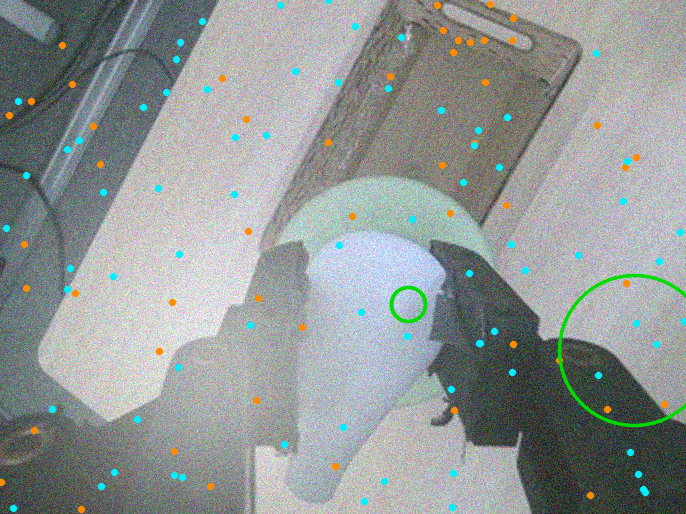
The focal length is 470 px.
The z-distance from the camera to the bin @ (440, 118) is 44.3cm.
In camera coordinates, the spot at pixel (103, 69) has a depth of 118.9cm.
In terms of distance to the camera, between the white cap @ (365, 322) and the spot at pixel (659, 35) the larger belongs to the spot at pixel (659, 35).
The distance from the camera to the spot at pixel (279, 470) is 46.2cm.
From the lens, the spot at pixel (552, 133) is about 42.8cm away.
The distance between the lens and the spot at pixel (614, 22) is 42.0cm.
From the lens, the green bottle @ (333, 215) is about 16.5cm away.
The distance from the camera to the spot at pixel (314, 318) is 10.3cm.
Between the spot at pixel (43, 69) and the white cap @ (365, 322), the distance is 149.0cm.
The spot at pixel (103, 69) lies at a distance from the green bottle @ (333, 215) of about 129.4cm.
